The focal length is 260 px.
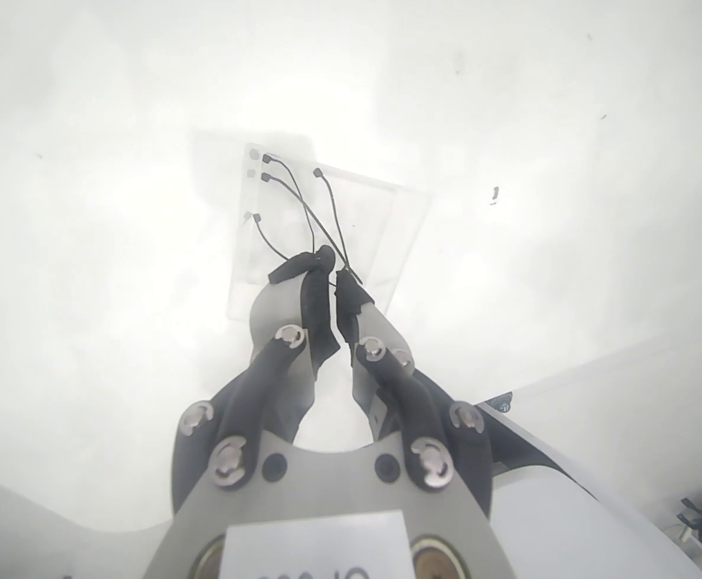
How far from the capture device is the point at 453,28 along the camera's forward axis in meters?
0.14

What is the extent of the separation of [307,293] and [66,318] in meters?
0.19

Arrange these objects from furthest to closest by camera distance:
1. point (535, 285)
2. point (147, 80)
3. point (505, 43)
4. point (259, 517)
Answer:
1. point (535, 285)
2. point (505, 43)
3. point (147, 80)
4. point (259, 517)

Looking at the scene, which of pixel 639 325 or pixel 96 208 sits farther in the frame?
pixel 639 325

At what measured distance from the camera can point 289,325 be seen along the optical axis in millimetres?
95

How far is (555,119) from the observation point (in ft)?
0.56

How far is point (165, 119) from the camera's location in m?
0.13

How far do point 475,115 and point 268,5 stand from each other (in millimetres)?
126

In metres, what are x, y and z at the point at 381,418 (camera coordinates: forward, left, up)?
(0.082, -0.009, -0.039)

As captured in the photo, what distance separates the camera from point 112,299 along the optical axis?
0.17 meters

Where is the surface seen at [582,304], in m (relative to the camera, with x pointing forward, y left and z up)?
(0.248, -0.204, -0.013)

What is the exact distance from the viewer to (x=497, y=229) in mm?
198

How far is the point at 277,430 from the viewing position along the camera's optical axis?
0.08 m

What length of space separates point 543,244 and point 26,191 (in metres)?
0.34

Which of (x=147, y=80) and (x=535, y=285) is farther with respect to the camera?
(x=535, y=285)

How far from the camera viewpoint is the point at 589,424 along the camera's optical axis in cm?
161.5
